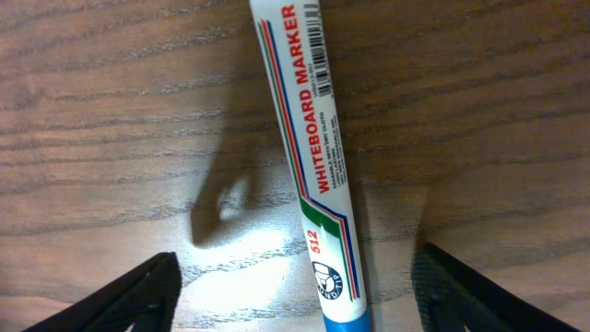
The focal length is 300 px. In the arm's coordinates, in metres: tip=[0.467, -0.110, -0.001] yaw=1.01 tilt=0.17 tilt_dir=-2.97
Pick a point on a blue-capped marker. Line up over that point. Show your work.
Blue-capped marker: at (288, 18)
Spot straight below the gripper: (295, 256)
Error right in the image ≈ 0.000 m
Error up in the image ≈ 0.073 m
Image right, in the arm's axes = (cos(yaw), sin(yaw)) = (cos(1.01), sin(1.01)) = (0.532, 0.847)
Image up, in the arm's axes = (-sin(yaw), cos(yaw)) = (-0.847, 0.532)
Move = error right · image right + error up · image up = 0.000 · (0.532, 0.847) + 0.073 · (-0.847, 0.532) = (-0.062, 0.039) m
Goal = tip + move = (0.467, -0.110) + (-0.062, 0.039) = (0.405, -0.071) m
Length of the move = √((-0.062)² + 0.039²) = 0.073 m
Already lined up (within 0.02 m)? 0.073 ≥ 0.02, so no
